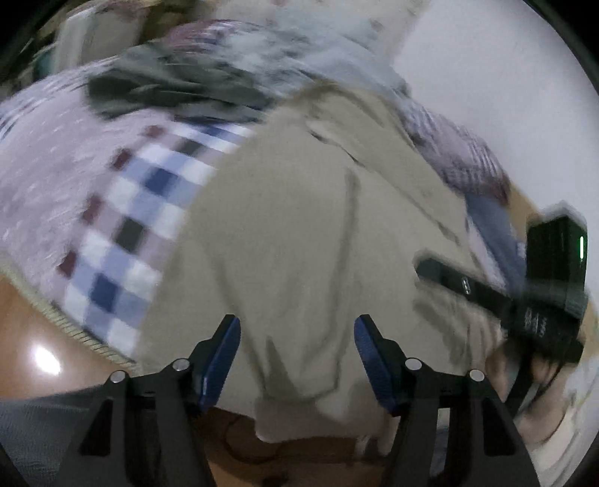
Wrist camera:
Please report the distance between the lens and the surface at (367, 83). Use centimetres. It's about 44.3 cm away.
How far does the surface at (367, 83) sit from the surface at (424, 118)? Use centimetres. Around 56.4 cm.
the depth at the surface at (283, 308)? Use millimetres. 170 mm or so.
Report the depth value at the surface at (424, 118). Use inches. Roughly 30.8 in from the viewpoint.
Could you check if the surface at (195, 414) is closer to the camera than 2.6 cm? No.
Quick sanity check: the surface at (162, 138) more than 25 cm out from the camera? No.
